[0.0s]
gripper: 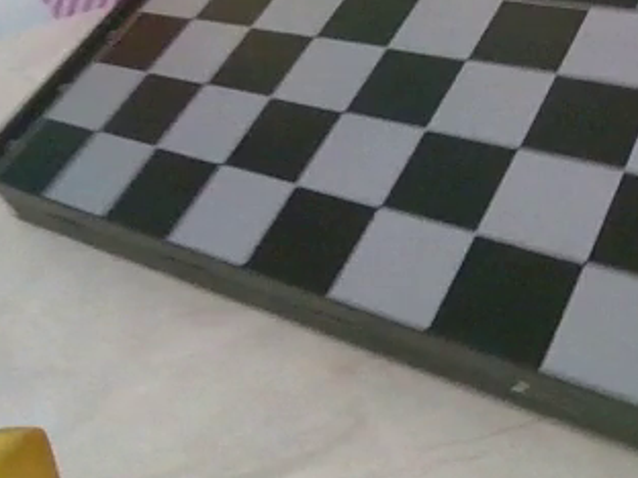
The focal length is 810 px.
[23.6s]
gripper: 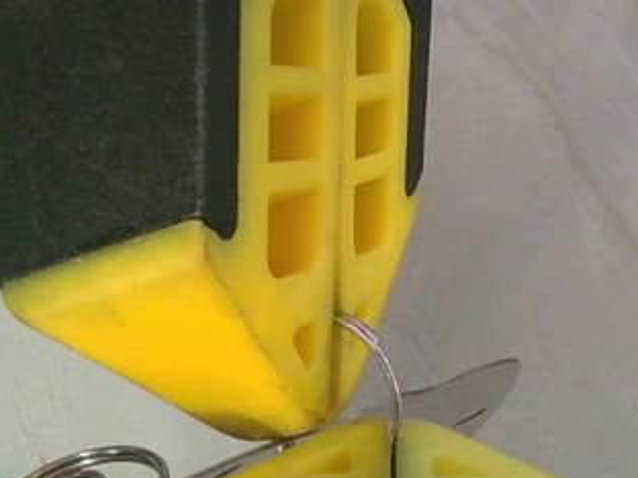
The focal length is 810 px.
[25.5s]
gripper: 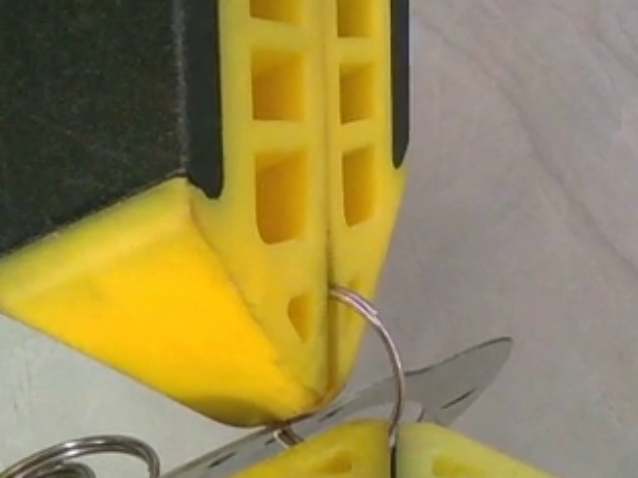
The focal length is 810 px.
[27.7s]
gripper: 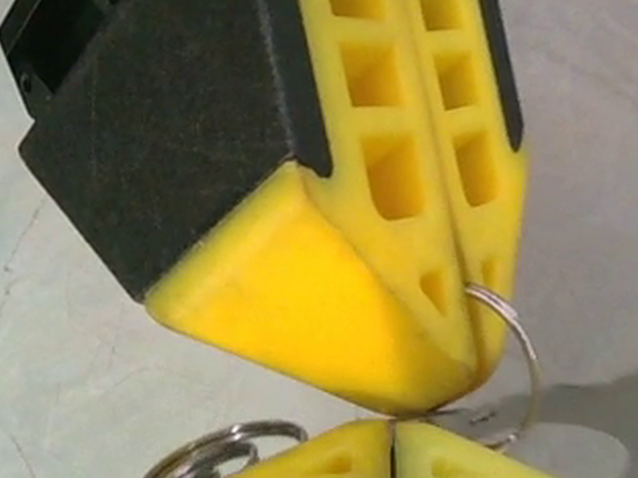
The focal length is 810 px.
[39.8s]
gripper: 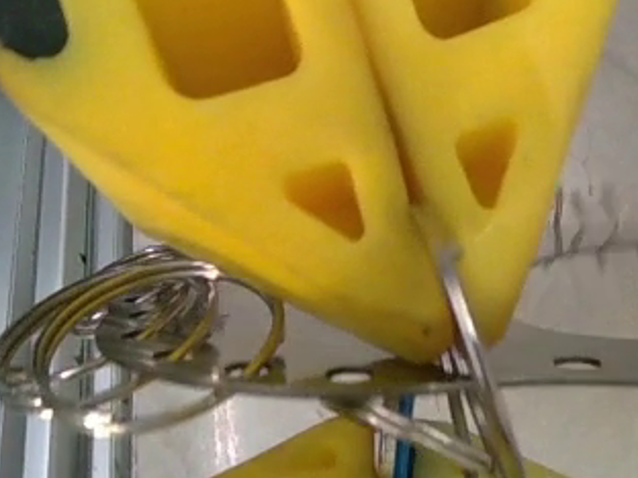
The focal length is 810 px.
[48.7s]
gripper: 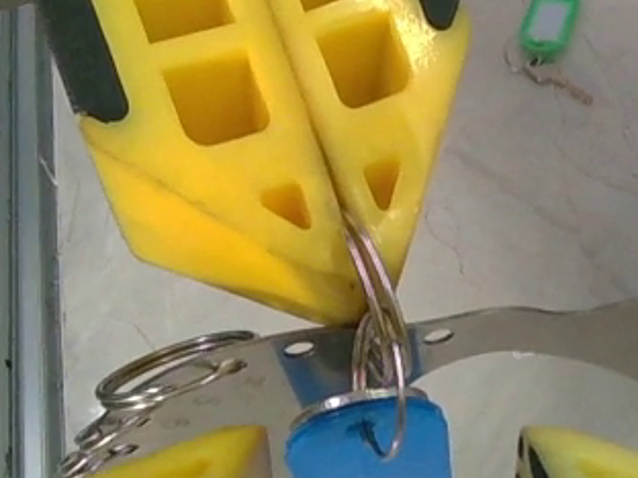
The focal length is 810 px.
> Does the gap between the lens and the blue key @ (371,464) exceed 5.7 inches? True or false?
False
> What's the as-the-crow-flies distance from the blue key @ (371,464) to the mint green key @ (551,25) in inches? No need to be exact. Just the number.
12
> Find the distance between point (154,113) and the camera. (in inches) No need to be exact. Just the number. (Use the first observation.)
15
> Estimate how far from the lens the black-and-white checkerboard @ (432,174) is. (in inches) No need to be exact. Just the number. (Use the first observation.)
12
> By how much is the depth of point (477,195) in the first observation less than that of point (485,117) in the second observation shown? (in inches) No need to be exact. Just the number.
5
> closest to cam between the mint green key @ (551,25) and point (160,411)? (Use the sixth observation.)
point (160,411)
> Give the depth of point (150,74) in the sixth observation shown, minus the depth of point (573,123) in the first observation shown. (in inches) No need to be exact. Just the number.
-8
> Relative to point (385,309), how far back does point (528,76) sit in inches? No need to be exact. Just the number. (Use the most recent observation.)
10
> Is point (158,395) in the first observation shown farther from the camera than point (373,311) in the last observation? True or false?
True
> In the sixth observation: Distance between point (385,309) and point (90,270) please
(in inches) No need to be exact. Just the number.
10
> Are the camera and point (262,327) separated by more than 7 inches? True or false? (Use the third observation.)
False
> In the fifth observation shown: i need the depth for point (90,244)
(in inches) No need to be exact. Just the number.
11
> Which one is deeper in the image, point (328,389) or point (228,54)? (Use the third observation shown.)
point (328,389)
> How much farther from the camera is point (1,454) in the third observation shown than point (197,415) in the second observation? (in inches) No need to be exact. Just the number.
7
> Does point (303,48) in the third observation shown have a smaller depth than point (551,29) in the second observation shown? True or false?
True
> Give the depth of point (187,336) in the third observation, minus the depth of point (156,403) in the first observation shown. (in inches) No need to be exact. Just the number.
-10
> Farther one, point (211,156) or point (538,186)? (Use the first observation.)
point (211,156)
